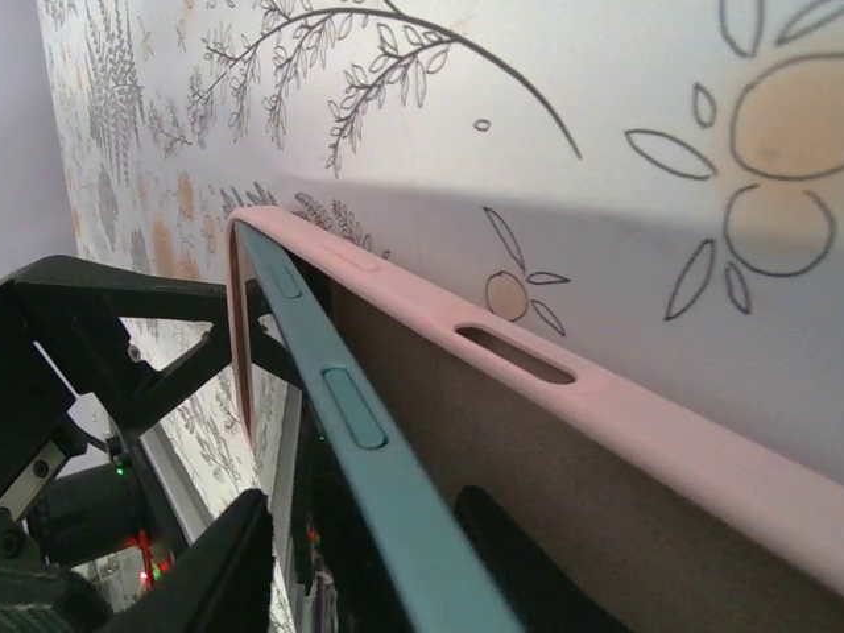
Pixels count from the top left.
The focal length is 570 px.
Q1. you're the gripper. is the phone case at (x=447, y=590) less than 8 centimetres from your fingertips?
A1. yes

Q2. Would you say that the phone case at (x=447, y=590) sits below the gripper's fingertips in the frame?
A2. yes

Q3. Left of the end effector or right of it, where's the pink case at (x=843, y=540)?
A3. right

